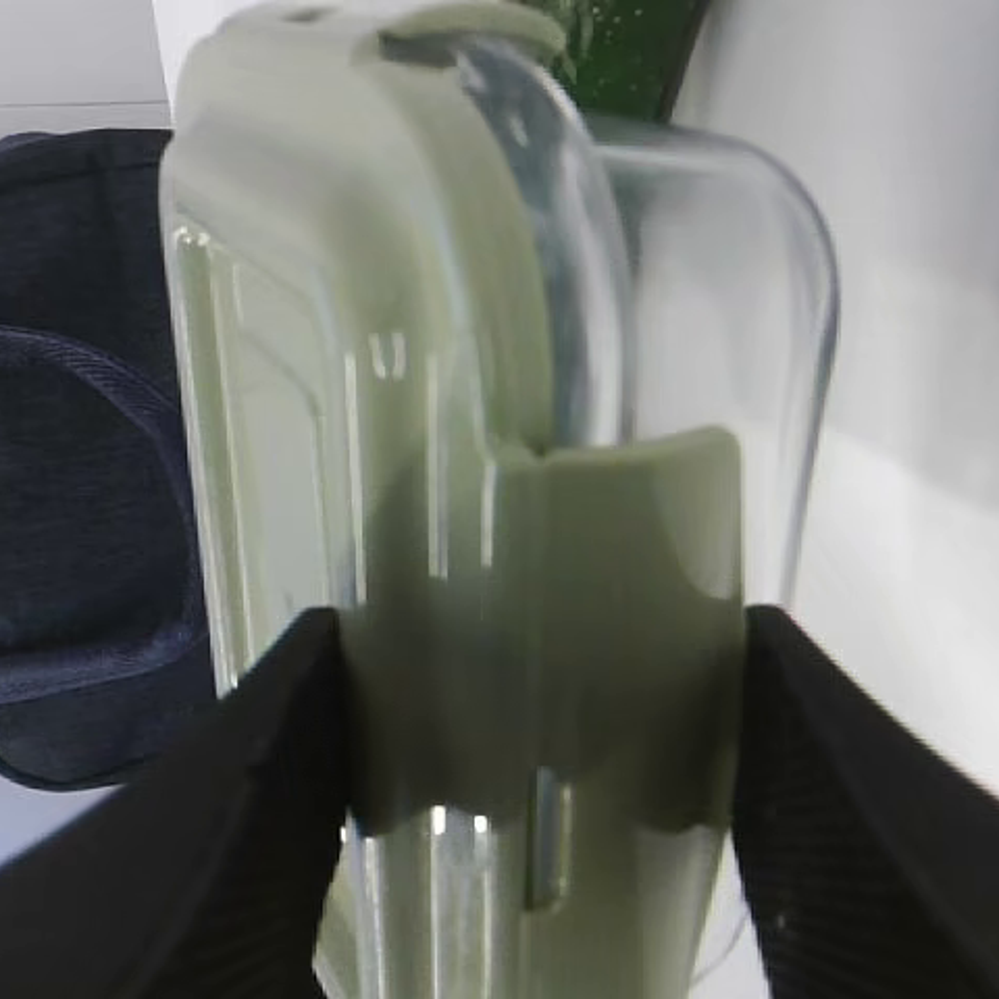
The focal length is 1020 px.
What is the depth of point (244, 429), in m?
0.144
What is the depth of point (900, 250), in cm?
19.4
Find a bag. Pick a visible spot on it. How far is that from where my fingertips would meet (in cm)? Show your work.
Where the fingertips would meet: at (538, 675), depth ≈ 12.1 cm
Bag: at (32, 415), depth ≈ 33.6 cm
Ahead = object depth - fingertip depth = 33.6 - 12.1 = 21.5 cm
Right of the fingertips ≈ -16.7 cm
Down from the fingertips ≈ -4.1 cm
Straight-line distance = √(ahead² + right² + down²) = √(21.5² + (-16.7)² + (-4.1)²) = 27.5 cm
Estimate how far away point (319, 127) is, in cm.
10.5
